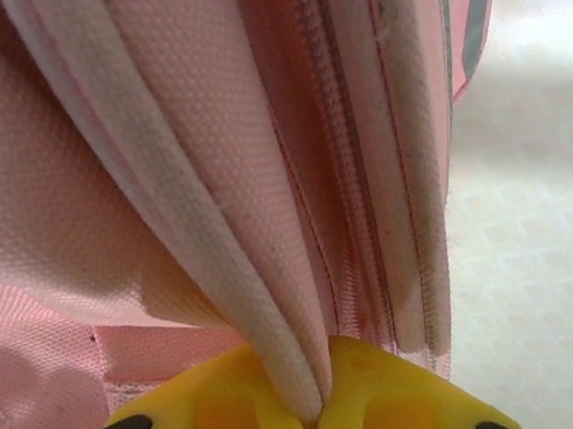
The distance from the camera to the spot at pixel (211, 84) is 2.1in.
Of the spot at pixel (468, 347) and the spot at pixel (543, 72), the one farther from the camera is the spot at pixel (468, 347).
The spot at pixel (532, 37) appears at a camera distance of 17.3in.
